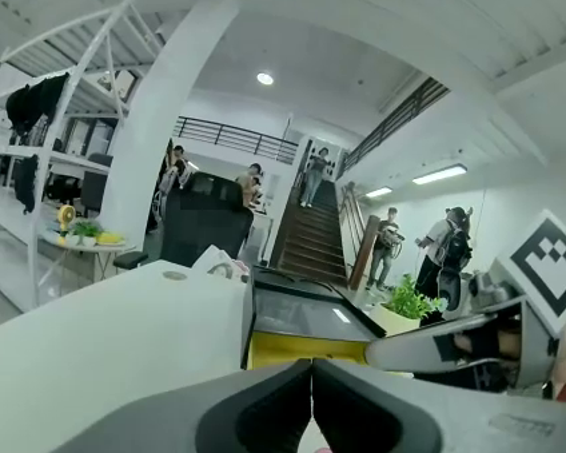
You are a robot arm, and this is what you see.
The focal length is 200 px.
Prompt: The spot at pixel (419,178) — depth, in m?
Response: 3.069 m.

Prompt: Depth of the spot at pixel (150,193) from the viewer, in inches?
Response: 51.1 in, roughly.

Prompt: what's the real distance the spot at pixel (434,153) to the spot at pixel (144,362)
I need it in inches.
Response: 152.2 in or so.

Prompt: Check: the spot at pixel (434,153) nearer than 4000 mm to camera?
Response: yes

